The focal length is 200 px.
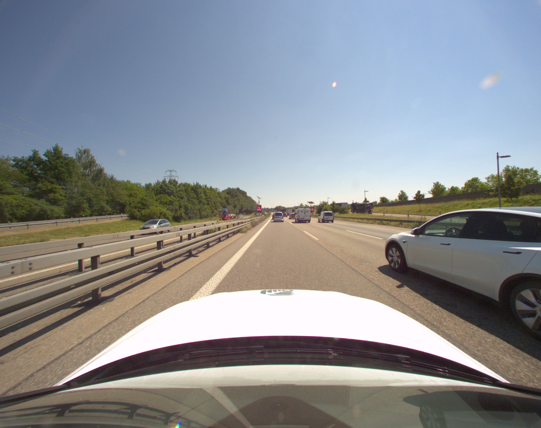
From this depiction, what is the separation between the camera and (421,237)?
4419 millimetres

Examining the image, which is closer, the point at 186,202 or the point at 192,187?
the point at 186,202

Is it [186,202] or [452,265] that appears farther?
[186,202]

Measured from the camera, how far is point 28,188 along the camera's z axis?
40.0m

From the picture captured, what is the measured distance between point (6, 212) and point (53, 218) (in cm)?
773

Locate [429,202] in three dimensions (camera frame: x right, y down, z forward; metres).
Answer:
(42.81, -2.79, 55.67)

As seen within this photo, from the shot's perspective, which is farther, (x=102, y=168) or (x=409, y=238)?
(x=102, y=168)

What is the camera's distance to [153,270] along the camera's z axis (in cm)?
579

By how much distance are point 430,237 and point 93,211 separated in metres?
68.7

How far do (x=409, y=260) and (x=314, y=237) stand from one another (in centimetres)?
787

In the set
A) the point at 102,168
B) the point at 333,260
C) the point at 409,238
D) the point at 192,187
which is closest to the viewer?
the point at 409,238

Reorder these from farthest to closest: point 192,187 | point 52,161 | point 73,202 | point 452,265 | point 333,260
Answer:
point 192,187, point 73,202, point 52,161, point 333,260, point 452,265

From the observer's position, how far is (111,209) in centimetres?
5876

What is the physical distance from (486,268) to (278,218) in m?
31.9

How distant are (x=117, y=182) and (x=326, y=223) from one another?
62.6m

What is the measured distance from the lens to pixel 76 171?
49.5m

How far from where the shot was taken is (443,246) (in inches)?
149

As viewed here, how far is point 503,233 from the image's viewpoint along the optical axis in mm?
2904

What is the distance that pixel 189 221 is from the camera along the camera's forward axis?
61.6 m

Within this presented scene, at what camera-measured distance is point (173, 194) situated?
5981cm

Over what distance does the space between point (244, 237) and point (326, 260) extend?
7.56 metres

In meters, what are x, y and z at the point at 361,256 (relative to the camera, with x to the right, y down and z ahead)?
(2.98, 1.49, 6.91)

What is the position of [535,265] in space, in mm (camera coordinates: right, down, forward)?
(3158, 625, 2448)
